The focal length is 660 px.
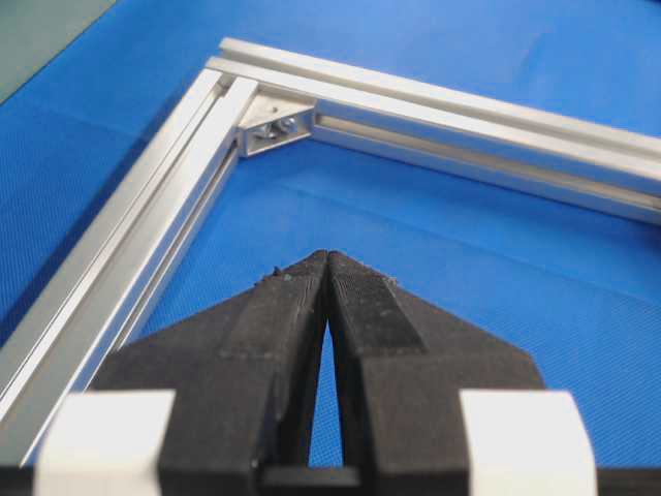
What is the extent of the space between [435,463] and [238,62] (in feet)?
0.992

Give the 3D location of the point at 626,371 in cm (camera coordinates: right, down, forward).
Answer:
(12.3, 5.1, 26.2)

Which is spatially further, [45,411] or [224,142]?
[224,142]

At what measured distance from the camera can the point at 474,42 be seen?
16.04 inches

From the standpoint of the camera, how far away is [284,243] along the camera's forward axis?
291mm

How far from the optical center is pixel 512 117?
0.318 meters

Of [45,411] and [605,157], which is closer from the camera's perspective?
[45,411]

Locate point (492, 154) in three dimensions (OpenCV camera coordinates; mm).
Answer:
(84, -43, 319)

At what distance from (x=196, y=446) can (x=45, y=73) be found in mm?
344

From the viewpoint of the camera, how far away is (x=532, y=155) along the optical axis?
12.15 inches

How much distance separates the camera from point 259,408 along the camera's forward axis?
68 mm

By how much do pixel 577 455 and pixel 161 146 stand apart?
0.836 ft

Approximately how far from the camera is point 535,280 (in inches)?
11.36

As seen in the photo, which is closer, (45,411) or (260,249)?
(45,411)

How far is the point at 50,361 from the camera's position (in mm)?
220

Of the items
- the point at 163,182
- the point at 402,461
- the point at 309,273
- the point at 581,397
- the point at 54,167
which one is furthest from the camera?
the point at 54,167

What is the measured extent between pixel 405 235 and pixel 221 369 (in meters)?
0.232

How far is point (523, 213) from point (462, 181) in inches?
1.31

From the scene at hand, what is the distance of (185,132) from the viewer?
11.84 inches

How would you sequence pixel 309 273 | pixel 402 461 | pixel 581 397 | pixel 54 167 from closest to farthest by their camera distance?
pixel 402 461 → pixel 309 273 → pixel 581 397 → pixel 54 167

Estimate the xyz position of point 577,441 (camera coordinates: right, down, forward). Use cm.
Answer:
(2.5, 1.9, 6.4)

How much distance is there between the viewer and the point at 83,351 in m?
0.220

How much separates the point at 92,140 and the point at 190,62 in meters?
0.080
